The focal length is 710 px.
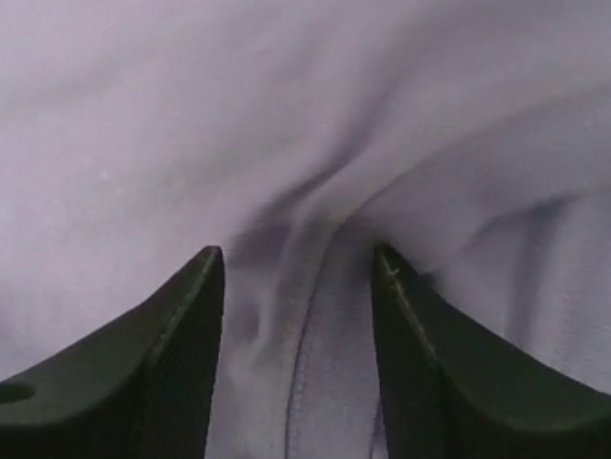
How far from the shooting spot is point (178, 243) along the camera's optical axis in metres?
0.17

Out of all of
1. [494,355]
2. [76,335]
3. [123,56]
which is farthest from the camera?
[76,335]

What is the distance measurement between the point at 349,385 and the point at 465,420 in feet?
0.33

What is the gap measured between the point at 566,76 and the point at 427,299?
2.08 inches

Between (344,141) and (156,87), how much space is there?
45mm

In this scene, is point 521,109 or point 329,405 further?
point 329,405

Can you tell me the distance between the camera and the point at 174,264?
16.9 centimetres

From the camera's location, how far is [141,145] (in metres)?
0.16

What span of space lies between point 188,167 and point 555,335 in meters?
0.09

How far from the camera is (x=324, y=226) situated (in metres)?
0.15

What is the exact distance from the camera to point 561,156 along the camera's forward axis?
135 millimetres

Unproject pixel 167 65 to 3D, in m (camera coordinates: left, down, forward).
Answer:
(0.031, -0.037, 0.157)

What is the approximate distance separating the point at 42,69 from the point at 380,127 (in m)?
0.08

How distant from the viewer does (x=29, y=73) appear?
0.17m

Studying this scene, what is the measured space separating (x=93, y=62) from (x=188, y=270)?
0.202 ft

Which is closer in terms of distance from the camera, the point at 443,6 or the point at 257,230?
the point at 443,6

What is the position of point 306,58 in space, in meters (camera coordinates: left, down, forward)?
(0.000, -0.036, 0.146)

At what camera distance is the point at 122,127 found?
0.16m

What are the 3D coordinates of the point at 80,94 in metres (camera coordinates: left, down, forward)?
(0.053, -0.032, 0.164)

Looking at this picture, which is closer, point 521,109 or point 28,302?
point 521,109

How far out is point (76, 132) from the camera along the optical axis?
16.7 centimetres

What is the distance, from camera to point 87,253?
0.572 ft

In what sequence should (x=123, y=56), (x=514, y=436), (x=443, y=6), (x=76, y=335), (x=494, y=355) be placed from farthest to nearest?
(x=76, y=335)
(x=123, y=56)
(x=443, y=6)
(x=494, y=355)
(x=514, y=436)
